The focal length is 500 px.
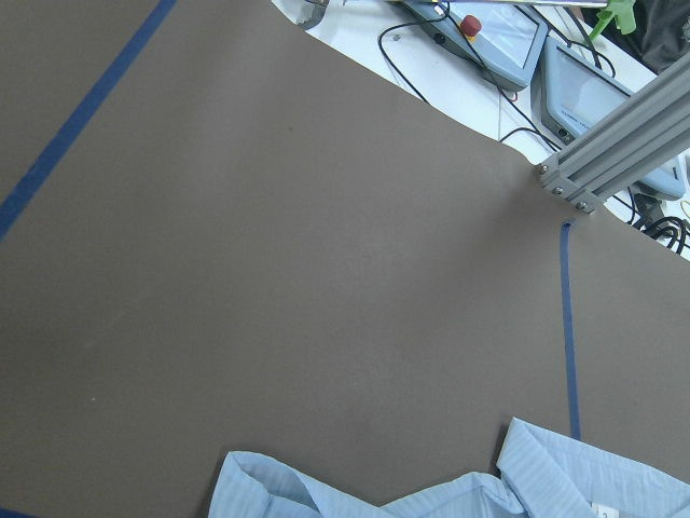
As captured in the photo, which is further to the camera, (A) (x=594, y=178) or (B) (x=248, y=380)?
(A) (x=594, y=178)

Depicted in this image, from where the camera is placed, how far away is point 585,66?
0.871m

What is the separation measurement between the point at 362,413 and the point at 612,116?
33.7 centimetres

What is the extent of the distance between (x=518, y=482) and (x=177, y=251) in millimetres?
261

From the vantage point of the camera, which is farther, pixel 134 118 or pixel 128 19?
pixel 128 19

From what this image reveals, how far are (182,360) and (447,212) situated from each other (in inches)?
9.78

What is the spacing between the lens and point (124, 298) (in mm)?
267

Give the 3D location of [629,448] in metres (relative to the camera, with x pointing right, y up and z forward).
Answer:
(0.224, -0.147, 0.394)

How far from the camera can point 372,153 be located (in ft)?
1.337

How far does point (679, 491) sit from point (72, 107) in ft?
1.704

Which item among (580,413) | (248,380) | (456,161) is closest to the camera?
(248,380)

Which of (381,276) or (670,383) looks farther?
(670,383)

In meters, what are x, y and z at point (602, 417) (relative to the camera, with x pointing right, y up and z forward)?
(0.202, -0.122, 0.395)

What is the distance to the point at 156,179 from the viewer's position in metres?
0.307

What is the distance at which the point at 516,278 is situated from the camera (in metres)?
0.421

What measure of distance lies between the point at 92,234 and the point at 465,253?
0.270 m

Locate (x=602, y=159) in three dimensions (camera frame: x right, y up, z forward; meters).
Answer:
(0.232, 0.093, 0.454)

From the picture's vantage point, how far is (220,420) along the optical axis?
26.2 centimetres

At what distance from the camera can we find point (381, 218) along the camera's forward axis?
14.97 inches

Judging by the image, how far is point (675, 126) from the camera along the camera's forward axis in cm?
40.8

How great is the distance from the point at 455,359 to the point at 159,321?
19.9 centimetres

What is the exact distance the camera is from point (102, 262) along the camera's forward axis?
0.270 metres

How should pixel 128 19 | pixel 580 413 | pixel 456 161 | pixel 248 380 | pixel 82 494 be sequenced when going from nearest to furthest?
pixel 82 494 < pixel 248 380 < pixel 128 19 < pixel 580 413 < pixel 456 161
